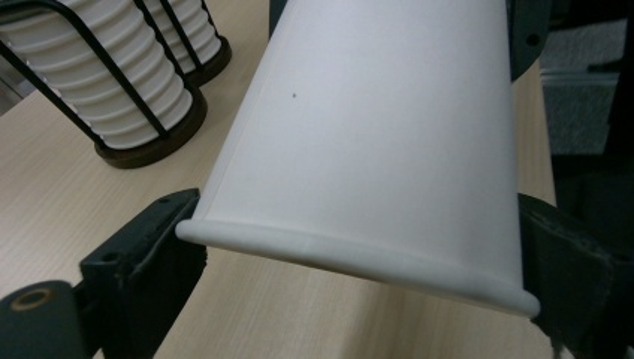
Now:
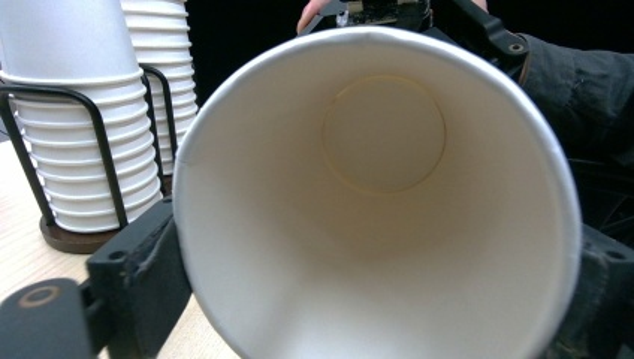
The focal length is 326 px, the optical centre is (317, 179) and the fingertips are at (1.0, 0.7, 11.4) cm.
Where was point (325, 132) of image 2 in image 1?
out of view
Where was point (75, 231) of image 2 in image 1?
[123, 148]
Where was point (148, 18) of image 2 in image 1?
out of view
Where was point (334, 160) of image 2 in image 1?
out of view
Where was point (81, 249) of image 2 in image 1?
[135, 162]
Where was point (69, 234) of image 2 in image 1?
[120, 152]
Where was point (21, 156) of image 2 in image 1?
[41, 88]
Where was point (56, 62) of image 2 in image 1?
out of view
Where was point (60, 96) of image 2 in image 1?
[29, 7]
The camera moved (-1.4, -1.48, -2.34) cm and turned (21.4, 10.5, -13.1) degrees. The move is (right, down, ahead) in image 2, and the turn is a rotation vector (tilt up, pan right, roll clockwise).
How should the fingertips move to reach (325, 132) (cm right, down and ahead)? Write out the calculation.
Same point in image 1: out of view, so can't triangulate
Estimated depth ~ 10.5 cm
Right of the camera = (x - centre x) * depth / focal length = (325 - 317) * 10.5 / 326 = 0.3 cm
Down from the camera = (y - centre y) * depth / focal length = (132 - 179) * 10.5 / 326 = -1.5 cm
From the fingertips = (right, down, depth) - fingertips = (0.3, -1.5, 10.5) - (1.0, 0.7, 11.4) = (-0.7, -2.2, -0.9) cm
Between the fingers? no
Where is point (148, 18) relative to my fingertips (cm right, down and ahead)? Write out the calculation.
Same point in image 1: out of view, so can't triangulate
Estimated depth ~ 27.8 cm
Right of the camera ~ -14.6 cm
Down from the camera ~ -13.9 cm
From the fingertips = (right, down, depth) - fingertips = (-14.6, -13.9, 27.8) - (1.0, 0.7, 11.4) = (-15.6, -14.6, 16.4) cm
Between the fingers? no
